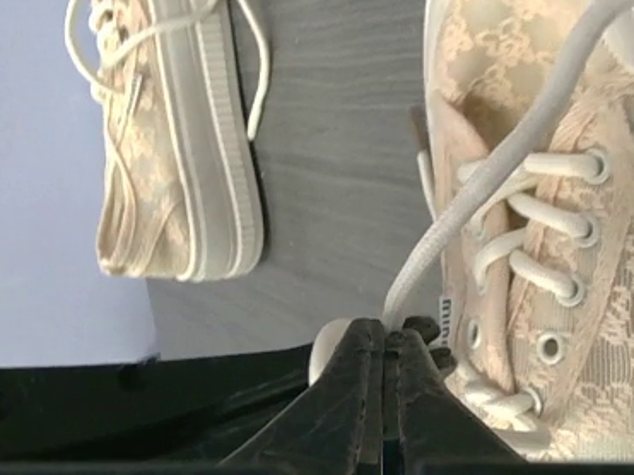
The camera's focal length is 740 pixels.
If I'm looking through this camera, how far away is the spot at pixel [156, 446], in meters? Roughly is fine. 0.18m
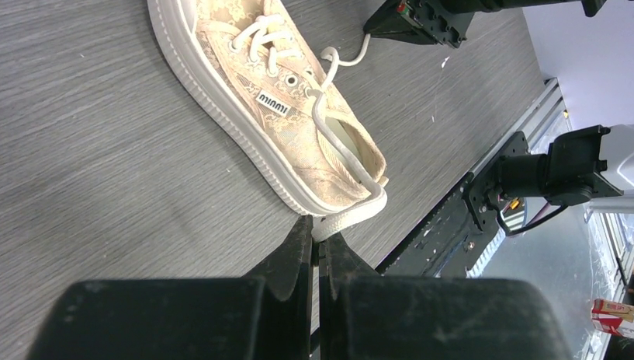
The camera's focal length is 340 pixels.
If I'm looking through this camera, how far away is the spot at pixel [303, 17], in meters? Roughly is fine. 0.33m
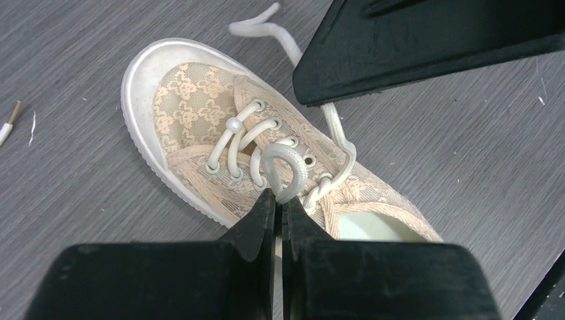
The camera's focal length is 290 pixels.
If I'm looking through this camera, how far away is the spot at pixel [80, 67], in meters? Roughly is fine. 0.22m
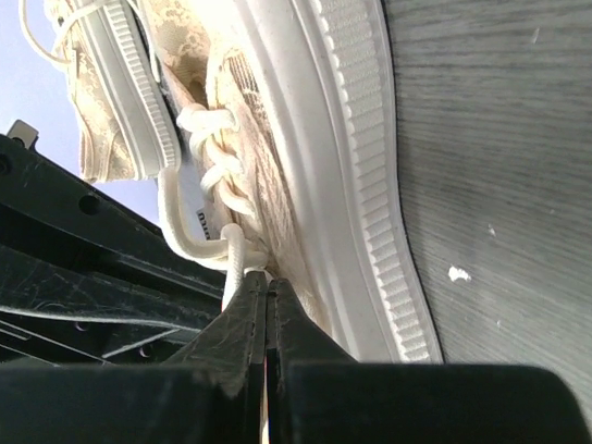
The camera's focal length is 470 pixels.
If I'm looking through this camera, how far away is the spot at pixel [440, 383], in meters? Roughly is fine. 0.03m
